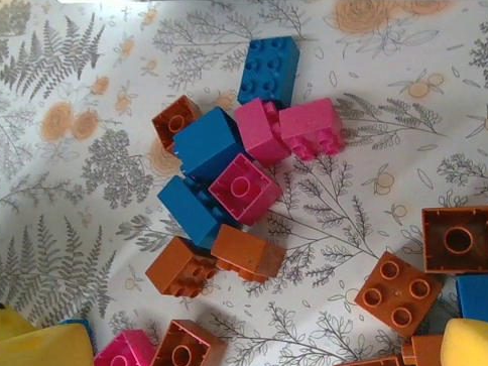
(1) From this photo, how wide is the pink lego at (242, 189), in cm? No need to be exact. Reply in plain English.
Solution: The width across the pink lego at (242, 189) works out to 4 cm.
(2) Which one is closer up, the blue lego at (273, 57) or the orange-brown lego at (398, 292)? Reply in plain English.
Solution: Of the blue lego at (273, 57) and the orange-brown lego at (398, 292), the camera is closer to the orange-brown lego.
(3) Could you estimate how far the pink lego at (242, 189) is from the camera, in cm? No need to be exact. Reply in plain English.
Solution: The estimated depth of the pink lego at (242, 189) from the camera is 25 cm.
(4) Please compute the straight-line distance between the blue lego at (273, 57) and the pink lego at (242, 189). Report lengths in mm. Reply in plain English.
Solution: The actual distance between the blue lego at (273, 57) and the pink lego at (242, 189) is close to 90 mm.
